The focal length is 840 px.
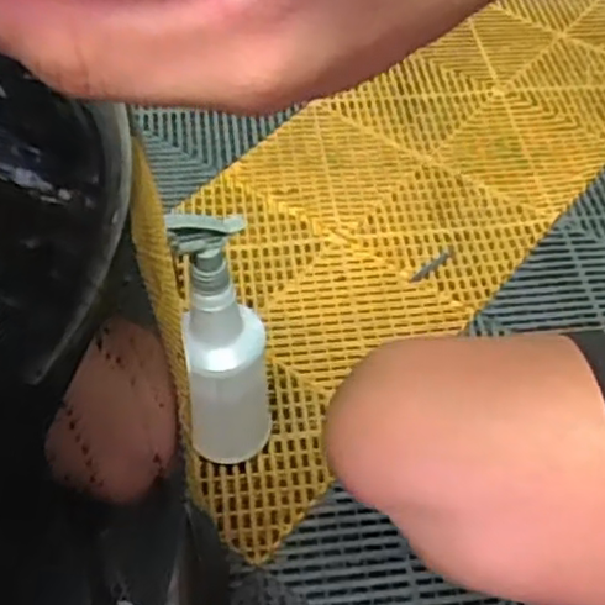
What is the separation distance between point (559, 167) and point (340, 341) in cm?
41.9

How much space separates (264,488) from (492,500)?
1.290ft

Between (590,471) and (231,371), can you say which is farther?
(231,371)

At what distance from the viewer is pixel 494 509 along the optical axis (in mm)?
458

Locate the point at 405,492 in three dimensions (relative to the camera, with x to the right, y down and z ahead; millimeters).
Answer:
(60, 110, 477)

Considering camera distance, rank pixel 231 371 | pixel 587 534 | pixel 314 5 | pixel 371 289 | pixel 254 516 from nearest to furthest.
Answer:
pixel 314 5 < pixel 587 534 < pixel 231 371 < pixel 254 516 < pixel 371 289

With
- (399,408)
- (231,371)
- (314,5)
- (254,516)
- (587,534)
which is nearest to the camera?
(314,5)

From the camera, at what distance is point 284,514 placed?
0.796 m

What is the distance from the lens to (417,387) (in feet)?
1.597

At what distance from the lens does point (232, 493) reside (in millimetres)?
816

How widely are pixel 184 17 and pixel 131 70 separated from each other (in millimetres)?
14

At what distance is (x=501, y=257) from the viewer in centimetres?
102.5

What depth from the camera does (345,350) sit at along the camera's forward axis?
93.7 cm

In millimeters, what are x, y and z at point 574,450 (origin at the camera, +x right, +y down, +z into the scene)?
(148, 80, 447)

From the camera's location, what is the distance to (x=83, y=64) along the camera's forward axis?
160 mm

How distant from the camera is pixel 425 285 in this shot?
39.10 inches

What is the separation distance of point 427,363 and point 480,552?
113 mm

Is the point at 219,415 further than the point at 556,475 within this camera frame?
Yes

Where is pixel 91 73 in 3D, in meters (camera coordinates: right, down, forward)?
(-0.039, -0.043, 0.161)

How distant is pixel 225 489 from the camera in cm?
81.9

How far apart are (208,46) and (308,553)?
0.671 m

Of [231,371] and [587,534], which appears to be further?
[231,371]

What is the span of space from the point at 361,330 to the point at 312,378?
0.086 m
